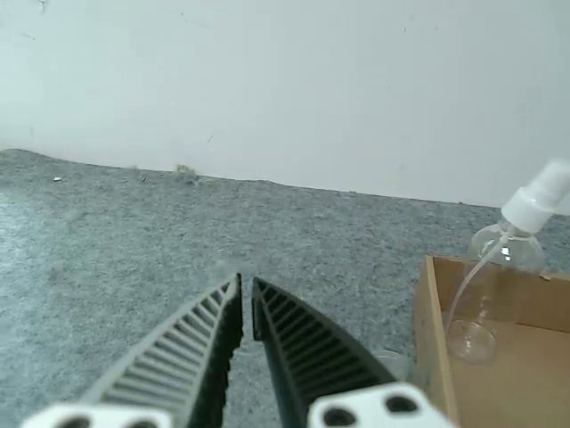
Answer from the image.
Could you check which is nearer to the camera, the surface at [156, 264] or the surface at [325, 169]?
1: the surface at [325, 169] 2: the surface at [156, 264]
2
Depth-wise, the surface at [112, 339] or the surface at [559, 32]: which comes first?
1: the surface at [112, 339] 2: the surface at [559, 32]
1
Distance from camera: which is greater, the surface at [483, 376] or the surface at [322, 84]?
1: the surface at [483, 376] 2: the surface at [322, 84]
2
